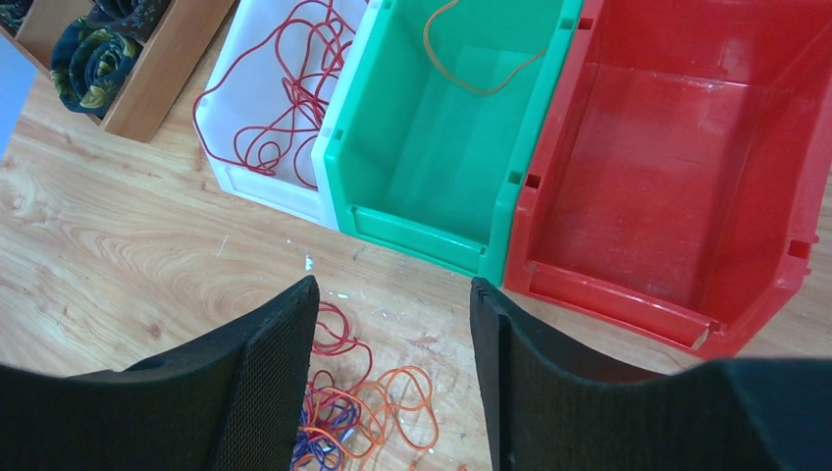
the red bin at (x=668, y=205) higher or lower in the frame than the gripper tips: higher
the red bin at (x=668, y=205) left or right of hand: right
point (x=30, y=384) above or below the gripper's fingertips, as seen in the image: below
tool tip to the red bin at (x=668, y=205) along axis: 10.2 centimetres
